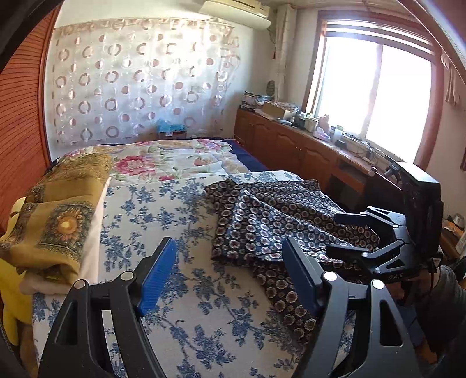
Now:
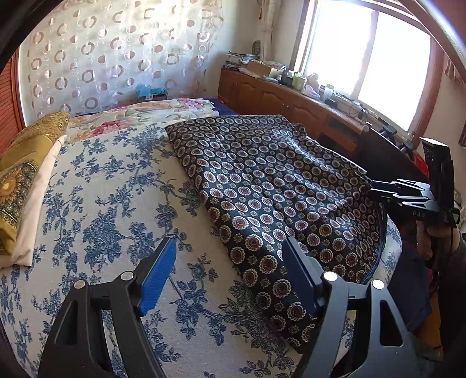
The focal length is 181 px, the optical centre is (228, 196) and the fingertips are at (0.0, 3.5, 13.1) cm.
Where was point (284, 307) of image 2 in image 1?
[302, 322]
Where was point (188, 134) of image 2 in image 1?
[224, 198]
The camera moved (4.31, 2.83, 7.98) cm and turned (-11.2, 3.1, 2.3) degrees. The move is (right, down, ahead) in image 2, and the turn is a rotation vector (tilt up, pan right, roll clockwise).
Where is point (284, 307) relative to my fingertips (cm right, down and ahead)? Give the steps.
Match in image 1: (302, 322)
Lens distortion: too large to triangulate
Depth ≈ 11.7 cm
Right of the camera ≈ 4.4 cm
Down from the camera ≈ 8.7 cm
Offset = (right, down, depth) − fingertips = (4.4, 8.7, 11.7) − (0.0, 3.5, 13.1) = (4.4, 5.2, -1.4) cm
Is that point where the fingertips would close? no
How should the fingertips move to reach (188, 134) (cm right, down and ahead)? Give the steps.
Match in image 1: (224, 198)
Lens distortion: too large to triangulate
Depth ≈ 26.9 cm
Right of the camera ≈ -6.3 cm
Down from the camera ≈ -9.7 cm
Offset = (right, down, depth) − fingertips = (-6.3, -9.7, 26.9) − (0.0, 3.5, 13.1) = (-6.3, -13.2, 13.8) cm
Is that point where the fingertips would close? no
